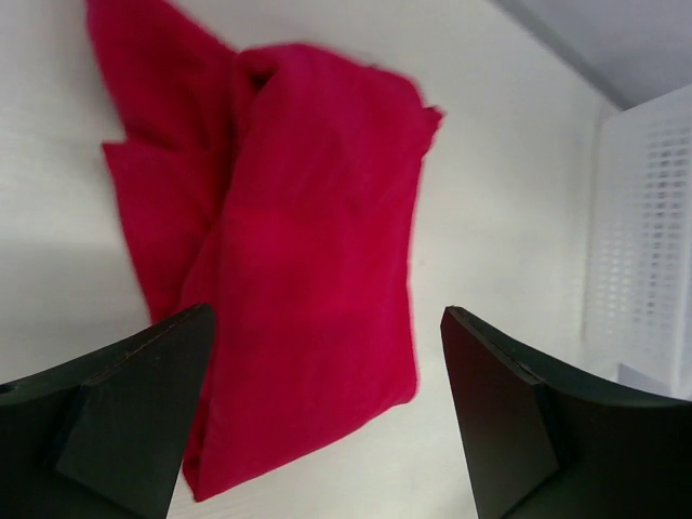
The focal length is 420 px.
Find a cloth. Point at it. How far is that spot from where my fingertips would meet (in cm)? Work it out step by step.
Where the fingertips would meet: pixel (325, 314), depth ≈ 14.9 cm
Cloth: pixel (265, 168), depth ≈ 14.9 cm
Forward = object depth − fingertip depth = 14.9 − 14.9 = 0.0 cm
Right of the fingertips ≈ -2.1 cm
Down from the fingertips ≈ -5.1 cm
Total distance = √(forward² + right² + down²) = √(0.0² + (-2.1)² + (-5.1)²) = 5.5 cm
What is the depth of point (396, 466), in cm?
31.7
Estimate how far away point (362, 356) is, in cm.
21.6
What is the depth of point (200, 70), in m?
0.165
